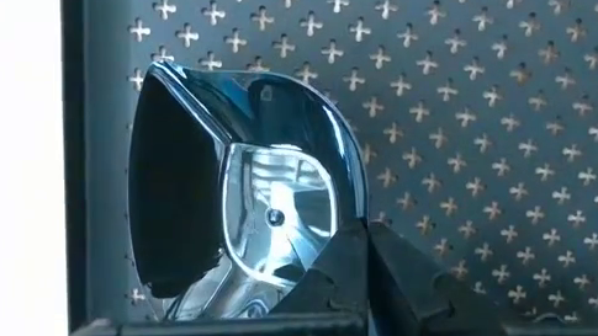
the depth at the plate at (x=202, y=196)? In centimeters, please. A rough figure will do. Don't use digits. fourteen centimetres
Depth reading at the spot at pixel (x=128, y=5)? In centimeters, please. A rough figure will do. Don't use digits. thirteen centimetres
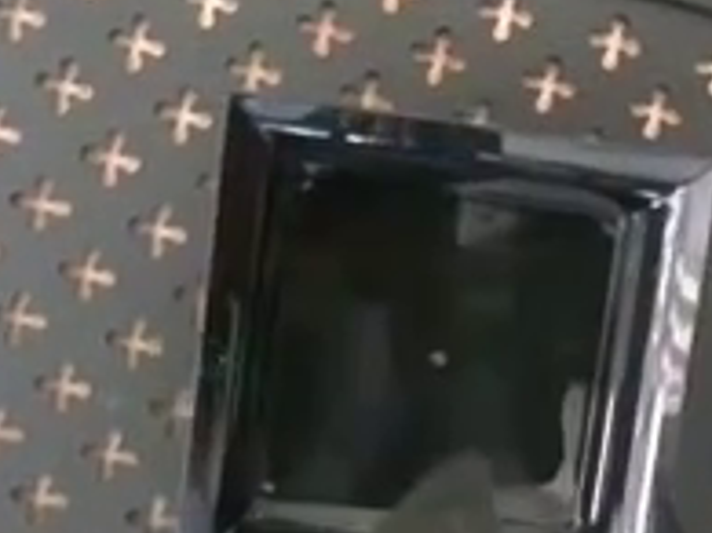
the depth at the spot at pixel (x=63, y=56)? In centimeters, please. A rough figure will do. Don't use digits. seventeen centimetres
Depth reading at the glossy square plate at (x=439, y=388)? In centimeters, please. A rough figure will do. Don't use digits. seventeen centimetres
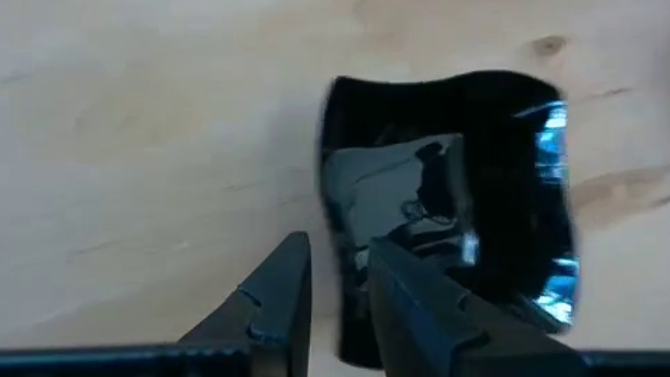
the depth at the squarish black dish at (x=454, y=200)? In centimeters, please. A rough figure will do. Don't use digits. seventeen centimetres
Depth reading at the spot at pixel (x=589, y=42)? In centimeters, please. A rough figure will do. Don't use digits. twenty-one centimetres
